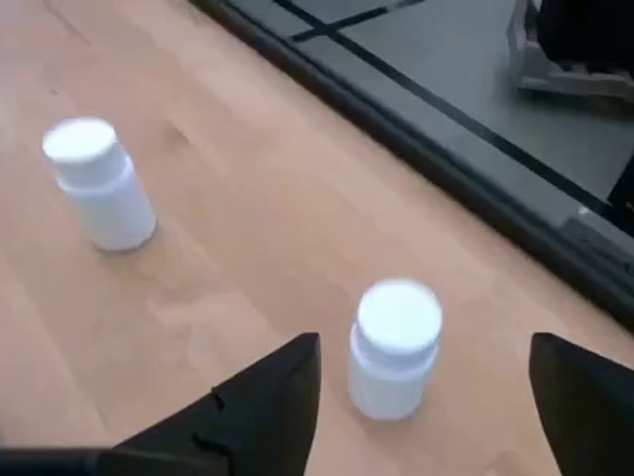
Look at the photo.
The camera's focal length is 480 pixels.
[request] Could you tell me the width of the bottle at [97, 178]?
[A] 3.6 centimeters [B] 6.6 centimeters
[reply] [A] 3.6 centimeters
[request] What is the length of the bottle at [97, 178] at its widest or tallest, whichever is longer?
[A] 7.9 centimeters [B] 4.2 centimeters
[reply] [A] 7.9 centimeters
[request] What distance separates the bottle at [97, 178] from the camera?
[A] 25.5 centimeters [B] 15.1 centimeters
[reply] [A] 25.5 centimeters
